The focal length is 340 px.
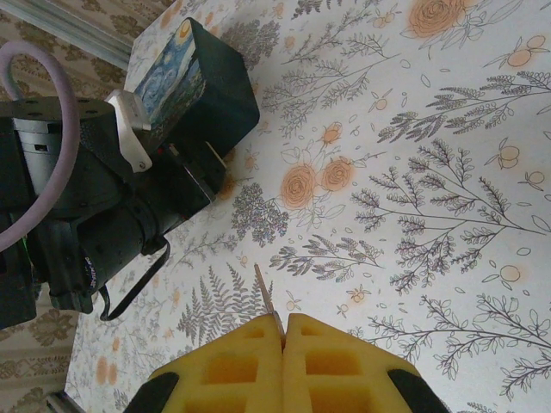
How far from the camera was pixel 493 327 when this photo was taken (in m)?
0.18

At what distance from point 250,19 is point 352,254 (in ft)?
1.09

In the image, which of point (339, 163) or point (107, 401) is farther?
point (107, 401)

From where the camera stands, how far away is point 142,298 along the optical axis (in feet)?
1.51

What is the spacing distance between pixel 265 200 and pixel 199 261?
0.12 meters

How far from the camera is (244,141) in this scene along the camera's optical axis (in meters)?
0.37

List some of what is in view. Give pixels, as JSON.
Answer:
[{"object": "key", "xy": [264, 292]}]

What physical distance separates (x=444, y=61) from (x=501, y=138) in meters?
0.07

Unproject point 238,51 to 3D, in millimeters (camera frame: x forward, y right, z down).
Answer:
(423, -49, -196)

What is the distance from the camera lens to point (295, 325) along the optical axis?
0.273 feet

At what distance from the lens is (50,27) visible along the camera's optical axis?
2.225 feet

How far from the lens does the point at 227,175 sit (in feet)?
1.25

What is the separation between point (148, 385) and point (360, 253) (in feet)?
0.68

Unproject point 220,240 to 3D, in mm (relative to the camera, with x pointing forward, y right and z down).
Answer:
(366, -62, 37)

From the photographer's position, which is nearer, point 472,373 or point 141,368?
point 472,373

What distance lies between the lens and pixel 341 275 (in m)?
0.26

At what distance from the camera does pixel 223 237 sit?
14.36 inches

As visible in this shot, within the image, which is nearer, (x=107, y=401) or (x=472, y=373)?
(x=472, y=373)
